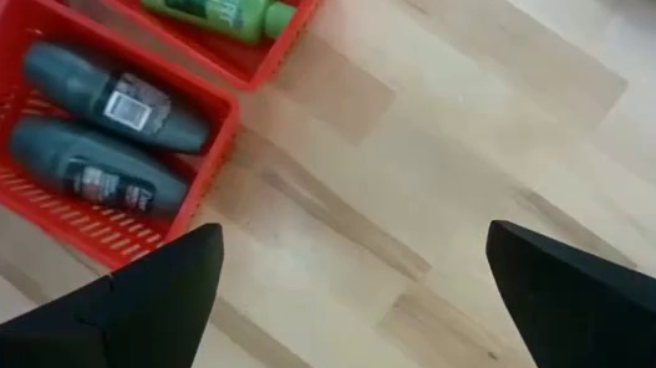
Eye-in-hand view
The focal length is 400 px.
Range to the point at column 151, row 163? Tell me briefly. The point at column 151, row 163 sits about 24 cm away.
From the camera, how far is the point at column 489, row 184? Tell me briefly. Roughly 25 cm.
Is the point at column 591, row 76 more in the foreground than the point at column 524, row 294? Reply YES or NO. NO
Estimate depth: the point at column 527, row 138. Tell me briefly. Maybe 25 cm.
